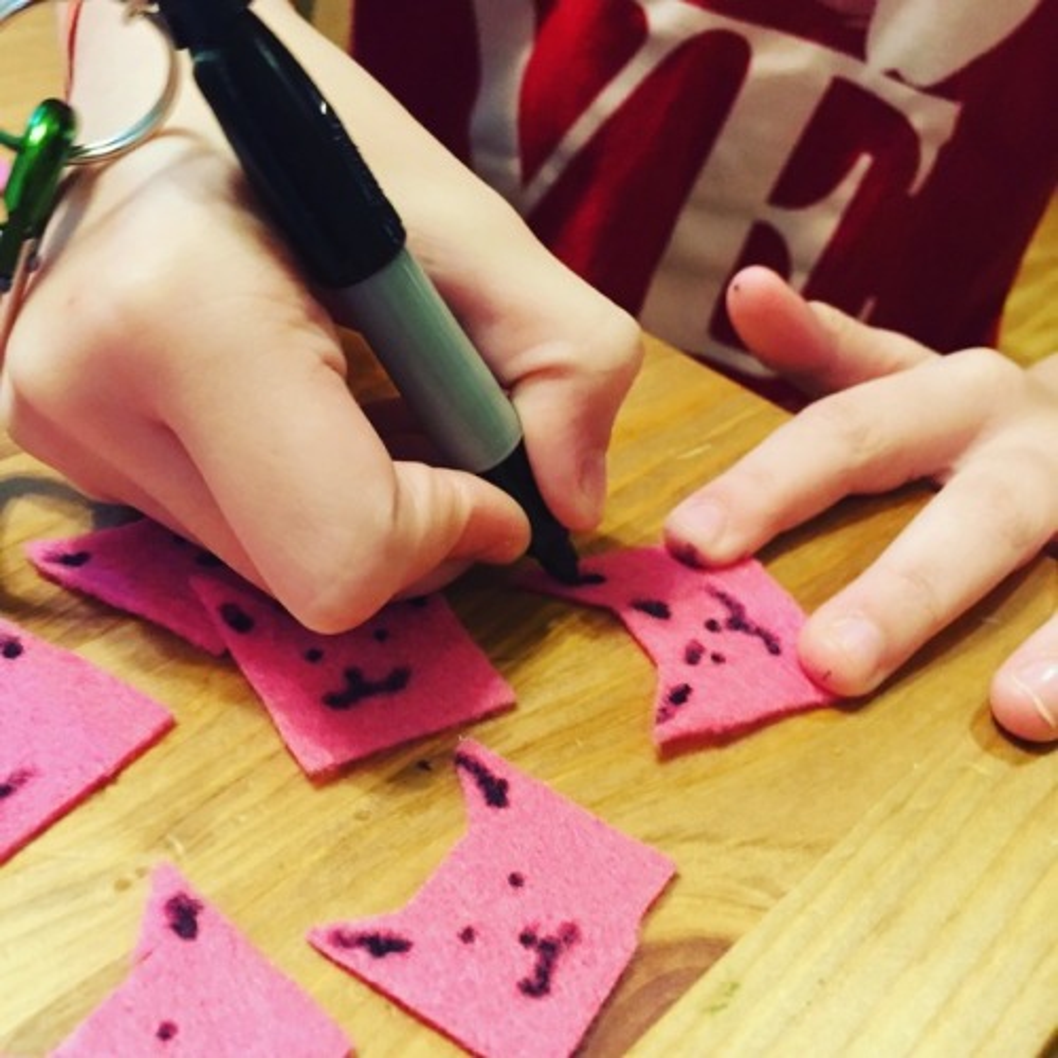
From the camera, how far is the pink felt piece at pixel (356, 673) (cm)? 29 centimetres.
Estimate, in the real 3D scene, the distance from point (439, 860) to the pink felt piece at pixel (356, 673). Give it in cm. 3 centimetres.
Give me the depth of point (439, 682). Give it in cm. 29 centimetres.
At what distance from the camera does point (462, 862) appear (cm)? 26 centimetres.
